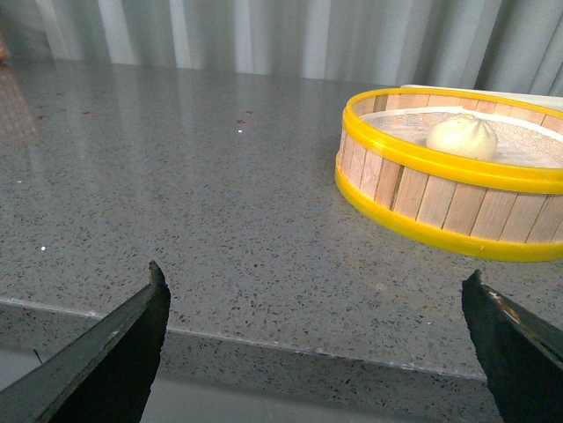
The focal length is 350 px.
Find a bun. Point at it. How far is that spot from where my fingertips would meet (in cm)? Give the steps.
Where the fingertips would meet: pixel (311, 290), depth ~ 10.2 cm
Bun: pixel (464, 136), depth ~ 29.4 cm
Ahead = object depth - fingertip depth = 29.4 - 10.2 = 19.2 cm
Right of the fingertips ~ 14.6 cm
Down from the fingertips ~ -8.9 cm
Distance = sqrt(ahead**2 + right**2 + down**2) = sqrt(19.2**2 + 14.6**2 + (-8.9)**2) = 25.7 cm
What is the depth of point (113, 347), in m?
0.071
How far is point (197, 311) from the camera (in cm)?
18.8
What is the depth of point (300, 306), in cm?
19.4
